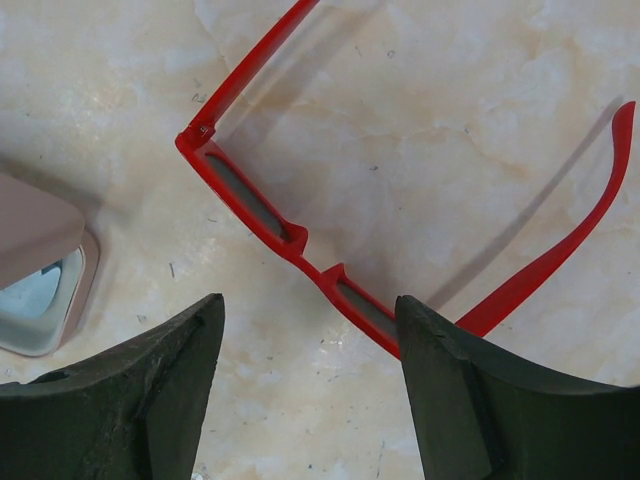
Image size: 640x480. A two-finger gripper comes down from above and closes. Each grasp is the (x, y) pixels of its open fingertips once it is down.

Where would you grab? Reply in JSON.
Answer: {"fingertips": [[238, 238], [320, 196]]}

